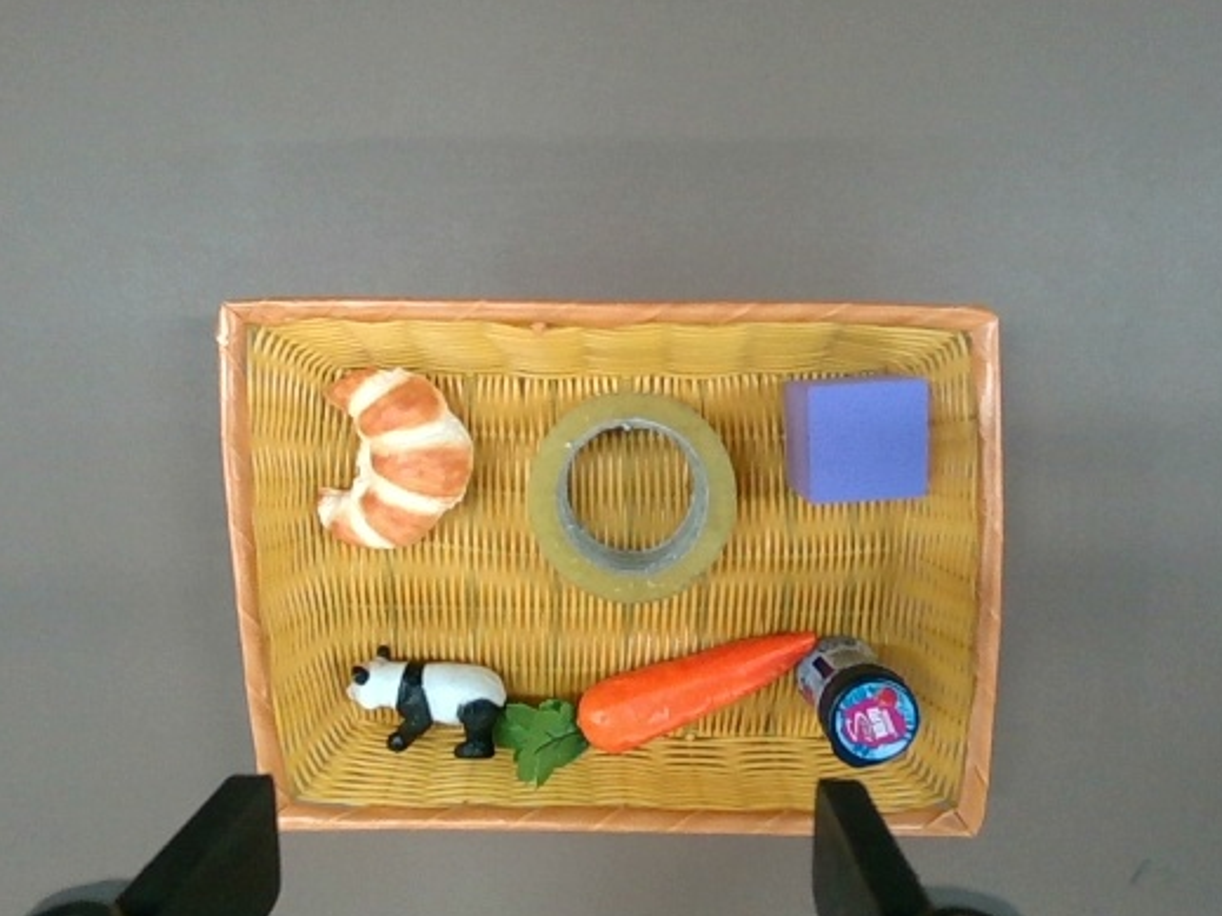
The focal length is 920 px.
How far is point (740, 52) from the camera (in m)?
0.501
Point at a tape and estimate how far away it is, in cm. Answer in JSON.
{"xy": [620, 573], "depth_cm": 48.7}
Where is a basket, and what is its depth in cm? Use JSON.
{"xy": [895, 573], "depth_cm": 53.0}
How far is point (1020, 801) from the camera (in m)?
0.563
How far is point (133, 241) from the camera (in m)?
0.515
